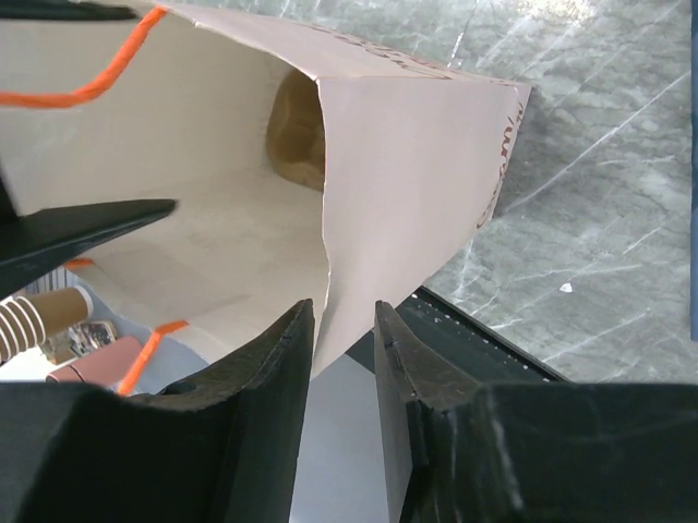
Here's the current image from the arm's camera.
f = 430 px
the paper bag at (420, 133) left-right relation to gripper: right
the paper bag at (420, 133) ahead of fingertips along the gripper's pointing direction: 64mm
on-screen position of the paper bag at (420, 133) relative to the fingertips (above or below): above
